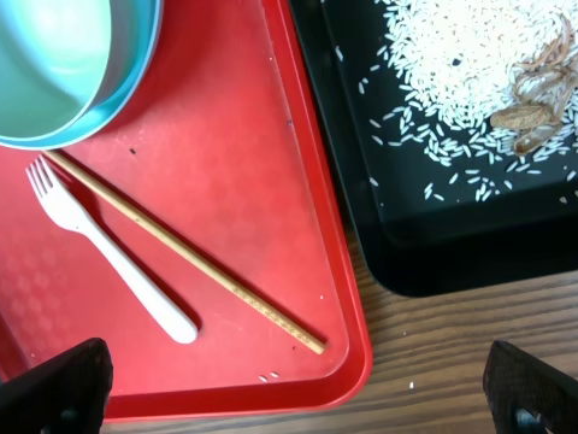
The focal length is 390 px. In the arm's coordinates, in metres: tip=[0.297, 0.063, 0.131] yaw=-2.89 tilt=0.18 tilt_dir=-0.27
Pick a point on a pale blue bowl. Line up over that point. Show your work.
Pale blue bowl: pixel (31, 65)
Going straight down, the gripper lands at: (334, 205)
Offset right in the picture ≈ -0.177 m
Offset up in the picture ≈ 0.072 m
Picture right, in the arm's axes = (cos(yaw), sin(yaw)) = (cos(-2.89), sin(-2.89)) = (-0.969, -0.249)
Picture up, in the arm's axes = (-sin(yaw), cos(yaw)) = (0.249, -0.969)
Move = offset right × picture right + offset up × picture up = -0.177 × (-0.969, -0.249) + 0.072 × (0.249, -0.969) = (0.189, -0.026) m
Goal = tip + move = (0.297, 0.063) + (0.189, -0.026) = (0.486, 0.037) m
Distance to move = √(0.189² + (-0.026)²) = 0.191 m
Lined up already (within 0.02 m)? 0.191 ≥ 0.02, so no
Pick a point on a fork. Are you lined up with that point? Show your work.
Fork: pixel (64, 209)
Going straight down, the gripper lands at: (334, 205)
Offset right in the picture ≈ -0.172 m
Offset up in the picture ≈ -0.015 m
Picture right, in the arm's axes = (cos(yaw), sin(yaw)) = (cos(-2.89), sin(-2.89)) = (-0.969, -0.249)
Picture up, in the arm's axes = (-sin(yaw), cos(yaw)) = (0.249, -0.969)
Move = offset right × picture right + offset up × picture up = -0.172 × (-0.969, -0.249) + (-0.015) × (0.249, -0.969) = (0.163, 0.057) m
Goal = tip + move = (0.297, 0.063) + (0.163, 0.057) = (0.460, 0.120) m
Distance to move = √(0.163² + 0.057²) = 0.173 m
Lined up (within 0.02 m)? 0.173 ≥ 0.02, so no
